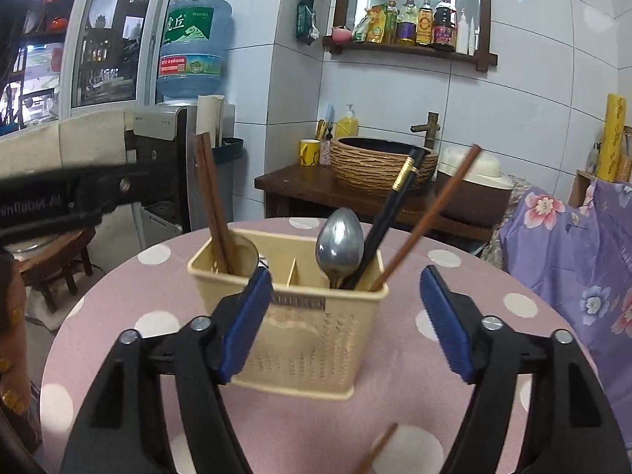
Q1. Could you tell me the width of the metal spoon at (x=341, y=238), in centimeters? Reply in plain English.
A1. The width of the metal spoon at (x=341, y=238) is 3.9 cm.

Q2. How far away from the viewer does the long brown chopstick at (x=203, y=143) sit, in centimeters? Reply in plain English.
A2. Seen from the camera, the long brown chopstick at (x=203, y=143) lies at a depth of 19.1 cm.

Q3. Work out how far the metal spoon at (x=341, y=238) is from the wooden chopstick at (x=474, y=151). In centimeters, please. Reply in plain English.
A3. From the metal spoon at (x=341, y=238) to the wooden chopstick at (x=474, y=151) it is 11.0 cm.

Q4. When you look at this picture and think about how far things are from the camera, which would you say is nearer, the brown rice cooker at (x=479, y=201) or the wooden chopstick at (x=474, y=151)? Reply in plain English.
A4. When the brown rice cooker at (x=479, y=201) and the wooden chopstick at (x=474, y=151) are compared by distance to the camera, the closer is the wooden chopstick.

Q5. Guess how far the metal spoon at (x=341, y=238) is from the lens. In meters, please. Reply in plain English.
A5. The depth of the metal spoon at (x=341, y=238) is 0.195 m.

